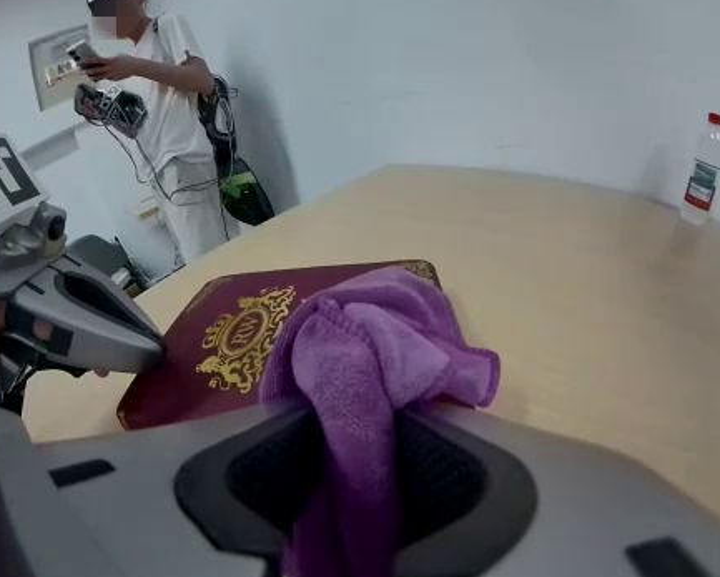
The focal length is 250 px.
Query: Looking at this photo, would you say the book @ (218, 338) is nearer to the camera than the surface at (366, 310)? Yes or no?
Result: no
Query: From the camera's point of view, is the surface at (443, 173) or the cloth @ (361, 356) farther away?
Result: the surface at (443, 173)
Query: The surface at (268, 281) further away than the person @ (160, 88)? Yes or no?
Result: no
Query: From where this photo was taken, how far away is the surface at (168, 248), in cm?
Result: 176.8 cm
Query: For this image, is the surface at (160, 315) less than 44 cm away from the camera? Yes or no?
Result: yes
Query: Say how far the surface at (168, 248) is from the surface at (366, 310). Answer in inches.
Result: 92.0 in
